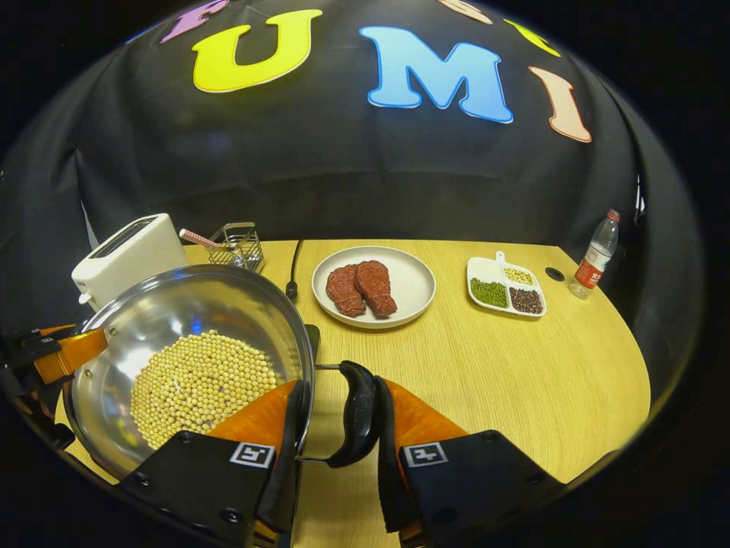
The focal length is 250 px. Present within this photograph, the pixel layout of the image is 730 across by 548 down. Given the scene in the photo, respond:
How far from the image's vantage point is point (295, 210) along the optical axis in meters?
0.565

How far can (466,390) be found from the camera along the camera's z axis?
0.257 m

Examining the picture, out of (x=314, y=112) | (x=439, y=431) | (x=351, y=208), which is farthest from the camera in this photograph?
(x=351, y=208)

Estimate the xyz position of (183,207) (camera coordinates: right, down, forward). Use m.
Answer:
(-0.482, -0.212, 0.503)

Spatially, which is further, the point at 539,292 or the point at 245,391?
the point at 539,292

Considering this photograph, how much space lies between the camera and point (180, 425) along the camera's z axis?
12.6cm

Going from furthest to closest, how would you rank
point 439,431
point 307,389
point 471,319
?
point 471,319 > point 307,389 > point 439,431

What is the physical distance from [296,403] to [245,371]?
0.111m

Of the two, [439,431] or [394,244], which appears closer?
[439,431]

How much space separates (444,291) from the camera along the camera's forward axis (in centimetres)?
42.6

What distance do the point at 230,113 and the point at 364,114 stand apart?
1.019 feet

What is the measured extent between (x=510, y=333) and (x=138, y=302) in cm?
51.9

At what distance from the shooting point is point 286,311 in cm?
16.9

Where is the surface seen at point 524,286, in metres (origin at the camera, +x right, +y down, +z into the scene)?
(0.321, 0.026, 0.414)

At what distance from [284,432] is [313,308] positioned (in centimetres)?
30.6

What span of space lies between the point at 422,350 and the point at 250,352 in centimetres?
22.4

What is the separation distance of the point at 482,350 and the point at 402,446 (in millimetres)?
295

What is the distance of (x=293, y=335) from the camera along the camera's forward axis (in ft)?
0.515

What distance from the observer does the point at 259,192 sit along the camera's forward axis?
0.531 meters

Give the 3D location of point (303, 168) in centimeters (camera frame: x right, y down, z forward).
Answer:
(-13.3, -27.5, 49.8)

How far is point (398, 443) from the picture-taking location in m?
0.072

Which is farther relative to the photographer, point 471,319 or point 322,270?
point 322,270

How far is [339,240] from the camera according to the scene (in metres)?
0.583
